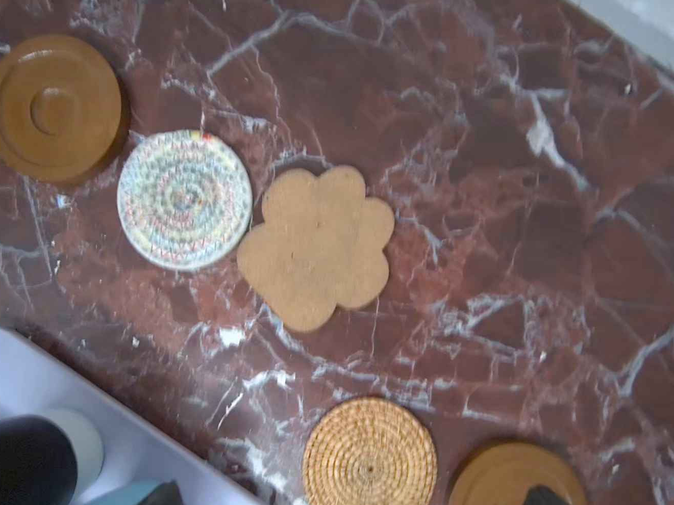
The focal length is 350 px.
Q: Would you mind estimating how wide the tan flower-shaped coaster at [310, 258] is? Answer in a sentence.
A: The tan flower-shaped coaster at [310, 258] measures 115 mm across.
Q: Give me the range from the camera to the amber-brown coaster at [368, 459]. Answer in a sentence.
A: The amber-brown coaster at [368, 459] lies at roughly 274 mm from the camera.
